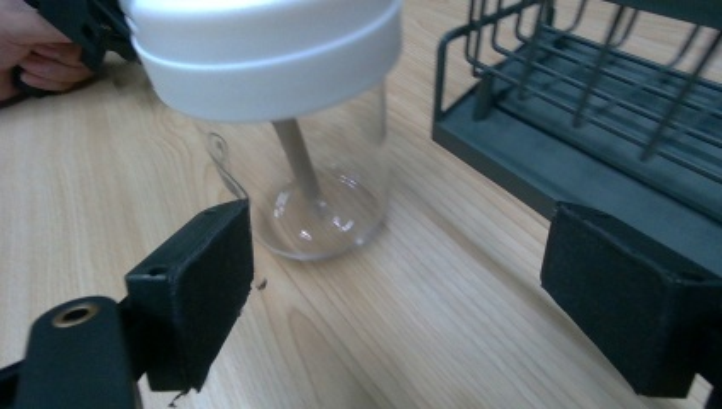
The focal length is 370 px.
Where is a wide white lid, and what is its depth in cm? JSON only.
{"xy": [249, 60], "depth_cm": 9.1}
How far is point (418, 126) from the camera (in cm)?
23.4
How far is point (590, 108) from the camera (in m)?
0.184
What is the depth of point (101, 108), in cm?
28.6
